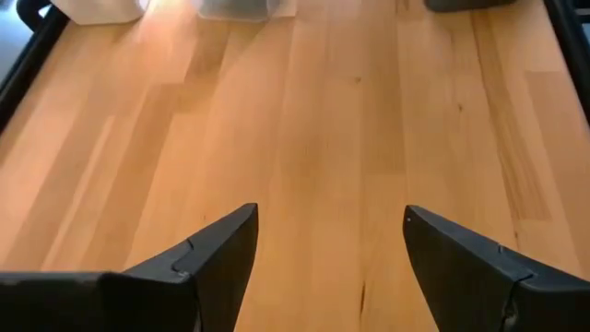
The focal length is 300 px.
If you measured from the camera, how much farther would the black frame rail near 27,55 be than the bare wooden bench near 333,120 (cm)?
8.6
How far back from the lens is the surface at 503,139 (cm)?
31.7
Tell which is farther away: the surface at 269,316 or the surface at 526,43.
surface at 526,43
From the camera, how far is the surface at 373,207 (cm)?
30.1
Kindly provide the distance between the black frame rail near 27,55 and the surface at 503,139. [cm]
64.4
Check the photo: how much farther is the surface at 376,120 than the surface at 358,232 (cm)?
5.0
